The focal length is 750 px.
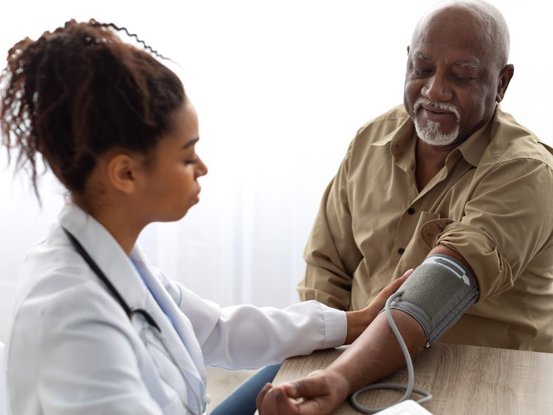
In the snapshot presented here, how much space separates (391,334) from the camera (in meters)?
1.26

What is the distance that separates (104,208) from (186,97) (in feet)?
0.63

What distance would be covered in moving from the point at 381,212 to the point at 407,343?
48 cm

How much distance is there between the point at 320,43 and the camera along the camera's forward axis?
2342 mm

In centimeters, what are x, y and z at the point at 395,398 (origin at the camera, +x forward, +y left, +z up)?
(118, -19, -30)

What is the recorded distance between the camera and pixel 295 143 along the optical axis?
2471 millimetres

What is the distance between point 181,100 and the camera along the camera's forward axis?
3.43 ft

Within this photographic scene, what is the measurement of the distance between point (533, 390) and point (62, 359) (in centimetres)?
73

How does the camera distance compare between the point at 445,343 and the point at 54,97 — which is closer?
the point at 54,97

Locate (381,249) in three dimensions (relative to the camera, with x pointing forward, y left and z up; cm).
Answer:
(168, -24, -9)

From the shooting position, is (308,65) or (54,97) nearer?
(54,97)

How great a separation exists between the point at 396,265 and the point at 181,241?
48.3 inches

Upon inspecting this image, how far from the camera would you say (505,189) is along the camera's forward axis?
1.46 metres

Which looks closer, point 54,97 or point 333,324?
point 54,97

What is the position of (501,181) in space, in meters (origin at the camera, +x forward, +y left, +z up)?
(1.48, -0.45, 0.05)

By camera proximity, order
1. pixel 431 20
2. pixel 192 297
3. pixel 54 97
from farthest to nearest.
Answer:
pixel 431 20 → pixel 192 297 → pixel 54 97

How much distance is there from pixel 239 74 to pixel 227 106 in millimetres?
118

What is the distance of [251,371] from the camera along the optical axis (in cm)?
274

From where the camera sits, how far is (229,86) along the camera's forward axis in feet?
8.06

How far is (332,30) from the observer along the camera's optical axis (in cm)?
231

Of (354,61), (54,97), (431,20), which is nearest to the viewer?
(54,97)

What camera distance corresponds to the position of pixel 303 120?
2.44 m

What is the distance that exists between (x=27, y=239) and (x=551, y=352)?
2.05m
